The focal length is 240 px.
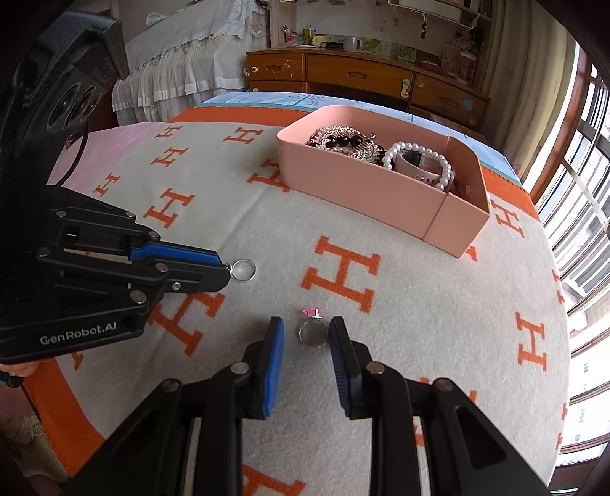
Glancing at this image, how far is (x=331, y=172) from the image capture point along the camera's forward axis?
16.5 cm

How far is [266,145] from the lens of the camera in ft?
0.82

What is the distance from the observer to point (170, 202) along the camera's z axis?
19.4 cm

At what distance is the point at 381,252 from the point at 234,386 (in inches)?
5.08

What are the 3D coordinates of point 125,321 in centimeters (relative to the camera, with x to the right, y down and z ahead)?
(-7.2, 2.3, 7.0)

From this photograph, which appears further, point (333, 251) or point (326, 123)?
point (326, 123)

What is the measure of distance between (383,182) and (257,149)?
163 mm

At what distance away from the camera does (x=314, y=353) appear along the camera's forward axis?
0.12m

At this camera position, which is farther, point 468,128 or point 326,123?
point 468,128

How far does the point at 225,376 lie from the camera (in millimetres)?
72

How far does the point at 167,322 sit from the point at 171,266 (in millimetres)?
48

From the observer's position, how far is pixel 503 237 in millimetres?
172

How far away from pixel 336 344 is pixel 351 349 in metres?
0.01

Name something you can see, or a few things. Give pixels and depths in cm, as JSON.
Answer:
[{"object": "wooden dresser", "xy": [365, 80], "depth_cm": 76.5}, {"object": "pink stone", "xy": [313, 331], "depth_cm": 12.8}]

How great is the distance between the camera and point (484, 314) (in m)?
0.13

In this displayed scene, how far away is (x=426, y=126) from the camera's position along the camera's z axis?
0.33 m

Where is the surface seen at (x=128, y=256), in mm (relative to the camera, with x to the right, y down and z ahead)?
(-99, -4, 103)

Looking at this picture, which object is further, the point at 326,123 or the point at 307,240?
the point at 326,123
